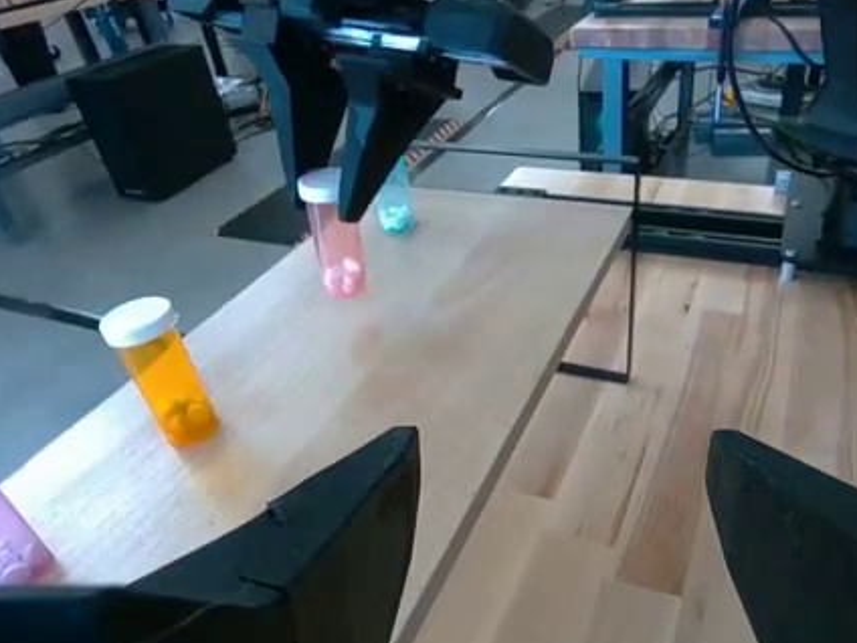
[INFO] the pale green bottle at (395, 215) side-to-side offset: left 9 cm
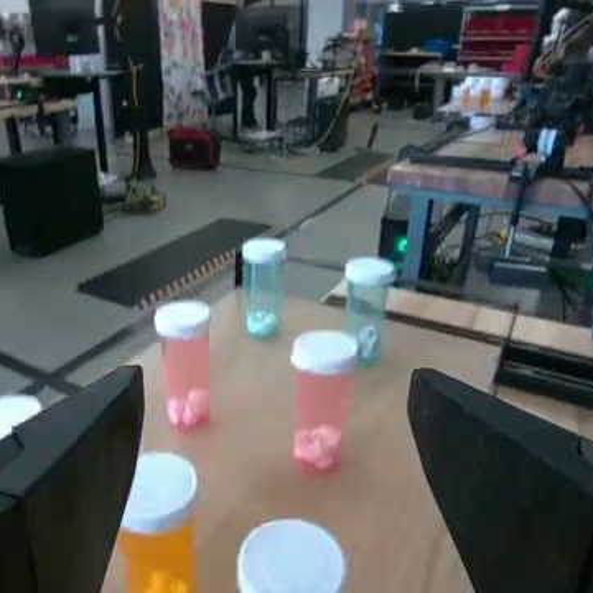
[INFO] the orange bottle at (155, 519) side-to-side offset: left 3 cm
